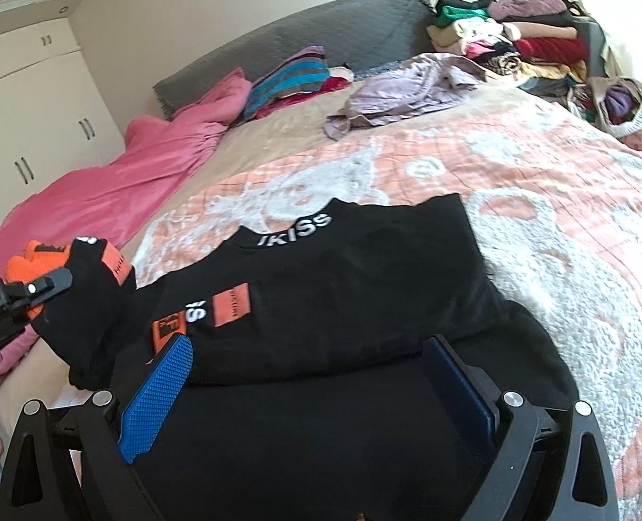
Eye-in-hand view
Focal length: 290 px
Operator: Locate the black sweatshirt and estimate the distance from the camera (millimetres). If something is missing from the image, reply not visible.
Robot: [357, 278], 254 millimeters
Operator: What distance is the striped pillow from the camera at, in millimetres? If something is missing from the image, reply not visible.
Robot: That's 1421 millimeters.
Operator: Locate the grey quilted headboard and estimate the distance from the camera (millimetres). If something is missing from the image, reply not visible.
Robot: [310, 38], 1490 millimeters
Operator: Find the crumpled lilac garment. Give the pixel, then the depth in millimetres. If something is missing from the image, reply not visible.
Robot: [409, 90], 646 millimeters
